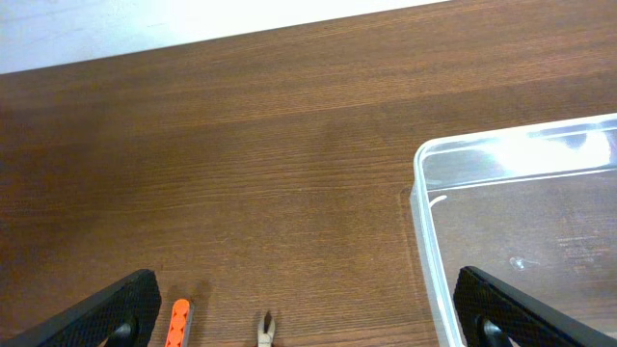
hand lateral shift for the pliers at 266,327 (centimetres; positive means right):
-4
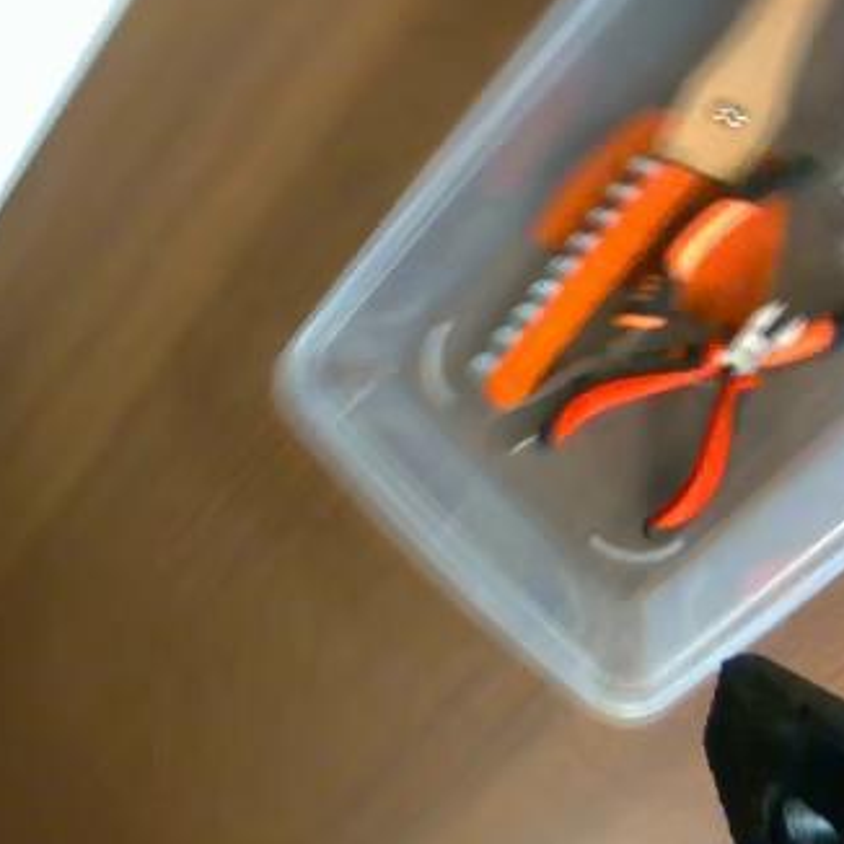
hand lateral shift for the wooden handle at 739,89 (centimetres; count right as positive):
17
